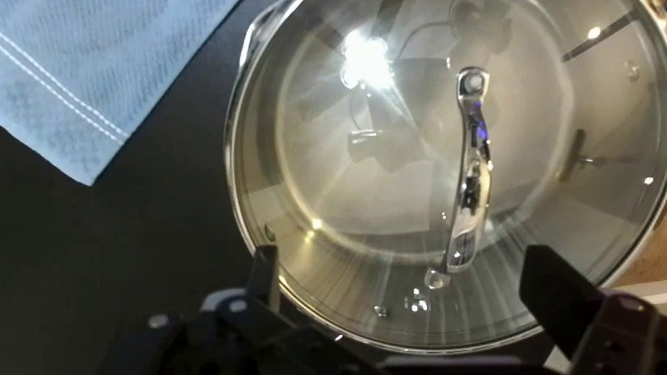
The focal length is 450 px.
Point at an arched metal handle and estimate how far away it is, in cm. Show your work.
Location: (470, 212)
Edge pixels: (460, 271), (480, 68)
Span in the image = √((480 − 460)² + (271 − 68)²) = 204 px
Physical span ≈ 9.6 cm
Distance from the camera = focal length × physical span ÷ span in the image = 450 × 9.6 ÷ 204 = 21.2 cm
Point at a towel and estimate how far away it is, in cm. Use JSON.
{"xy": [66, 65], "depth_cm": 35.2}
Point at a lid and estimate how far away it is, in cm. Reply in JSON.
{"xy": [393, 98], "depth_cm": 34.9}
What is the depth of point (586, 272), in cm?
28.3
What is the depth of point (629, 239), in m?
0.26
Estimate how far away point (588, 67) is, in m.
0.30
